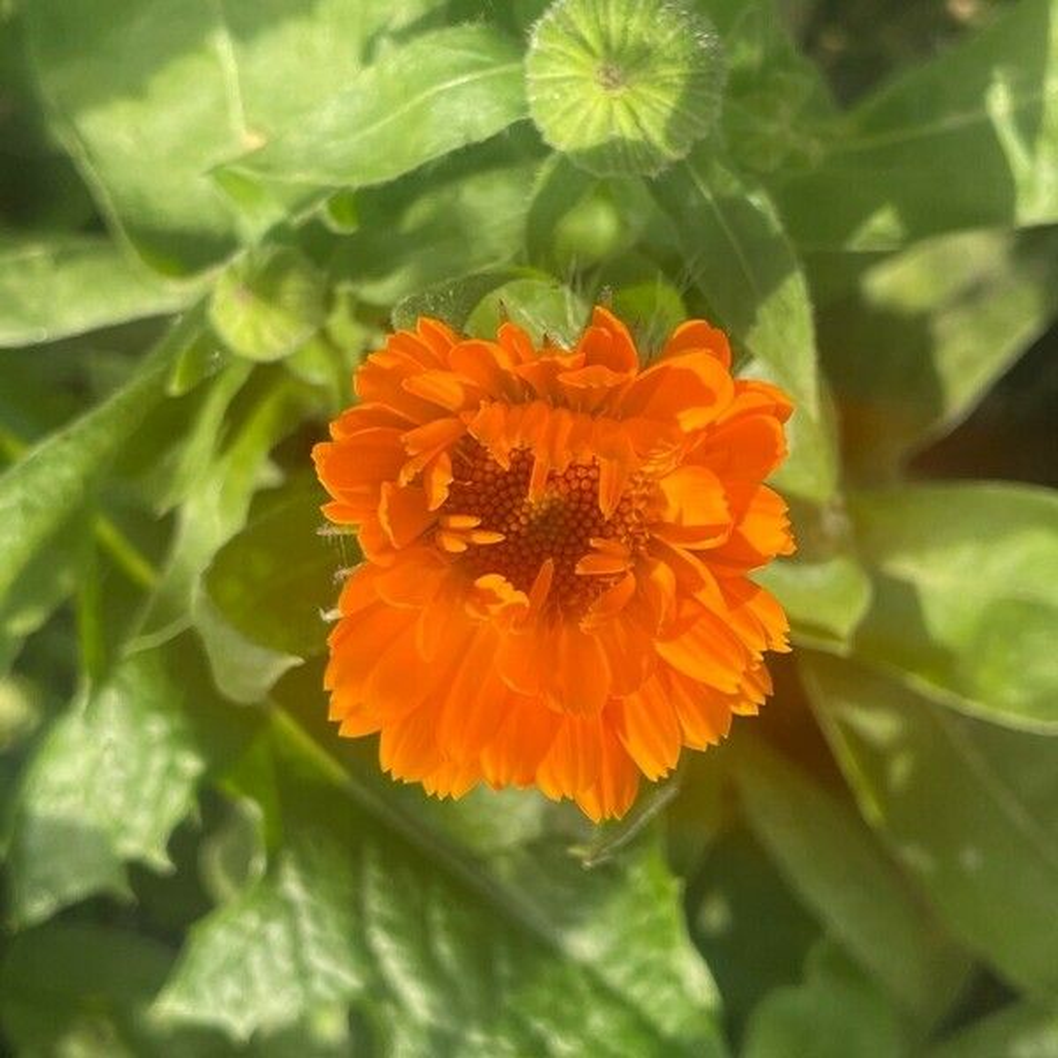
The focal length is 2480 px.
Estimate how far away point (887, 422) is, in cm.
34.5
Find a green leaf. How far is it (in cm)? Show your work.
Location: (443, 937)
Opposite edges: (210, 916), (707, 979)
Apparent span = √((707 − 210)² + (979 − 916)²) = 501 px
Real span ≈ 6.6 cm
Distance = focal length × real span ÷ apparent span = 2480 × 6.6 ÷ 501 = 32.7 cm
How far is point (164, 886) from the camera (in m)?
0.376
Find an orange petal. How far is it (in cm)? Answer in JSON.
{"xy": [651, 730], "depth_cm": 25.3}
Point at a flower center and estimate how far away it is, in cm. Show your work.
Location: (543, 522)
Opposite edges: (450, 494), (642, 549)
Apparent span = √((642 − 450)² + (549 − 494)²) = 200 px
Real span ≈ 2.1 cm
Distance = focal length × real span ÷ apparent span = 2480 × 2.1 ÷ 200 = 26.0 cm
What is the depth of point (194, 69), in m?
0.315
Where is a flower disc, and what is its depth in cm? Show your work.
Location: (554, 558)
Opposite edges: (455, 794), (688, 321)
Apparent span = √((688 − 455)² + (794 − 321)²) = 527 px
Real span ≈ 5.3 cm
Distance = focal length × real span ÷ apparent span = 2480 × 5.3 ÷ 527 = 24.9 cm
